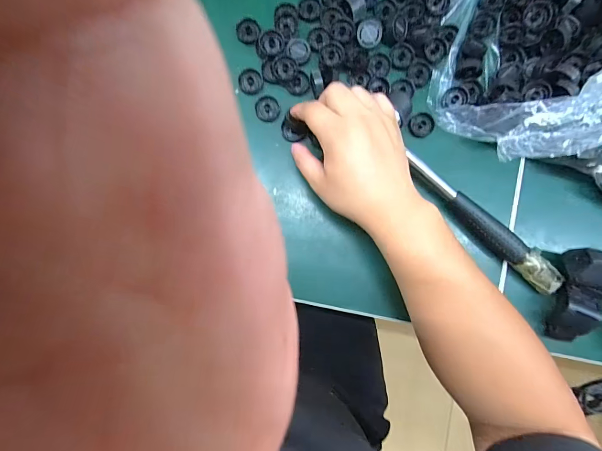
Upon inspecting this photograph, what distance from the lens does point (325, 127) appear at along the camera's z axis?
0.268 meters

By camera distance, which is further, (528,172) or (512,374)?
(528,172)

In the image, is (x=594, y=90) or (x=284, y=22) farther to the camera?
(x=284, y=22)

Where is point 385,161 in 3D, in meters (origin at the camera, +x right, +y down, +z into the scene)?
(0.069, -0.053, 0.264)

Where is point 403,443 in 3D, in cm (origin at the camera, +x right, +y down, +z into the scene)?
(15.6, 32.9, 48.6)

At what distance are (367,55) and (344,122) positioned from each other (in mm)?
122

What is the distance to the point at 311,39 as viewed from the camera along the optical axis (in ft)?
1.105

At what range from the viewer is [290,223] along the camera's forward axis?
1.091 feet

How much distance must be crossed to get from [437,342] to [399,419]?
11.52 inches

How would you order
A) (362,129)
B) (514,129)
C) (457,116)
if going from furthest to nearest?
(457,116) > (514,129) > (362,129)

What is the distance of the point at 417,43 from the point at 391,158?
0.519 feet

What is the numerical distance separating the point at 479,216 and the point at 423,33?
19.8 centimetres

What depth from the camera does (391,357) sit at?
53.7 centimetres

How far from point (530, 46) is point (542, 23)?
0.024 metres

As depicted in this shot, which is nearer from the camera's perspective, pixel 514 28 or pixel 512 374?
pixel 512 374

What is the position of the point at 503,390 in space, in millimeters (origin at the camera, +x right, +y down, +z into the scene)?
(169, 137, 268)

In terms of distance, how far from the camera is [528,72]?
327 millimetres

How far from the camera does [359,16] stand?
32.9cm

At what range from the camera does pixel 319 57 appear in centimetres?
33.4

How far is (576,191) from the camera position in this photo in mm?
336

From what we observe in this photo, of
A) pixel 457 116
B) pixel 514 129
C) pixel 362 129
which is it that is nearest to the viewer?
pixel 362 129

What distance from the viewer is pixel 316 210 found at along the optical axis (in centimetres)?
33.3

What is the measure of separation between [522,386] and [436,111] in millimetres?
267
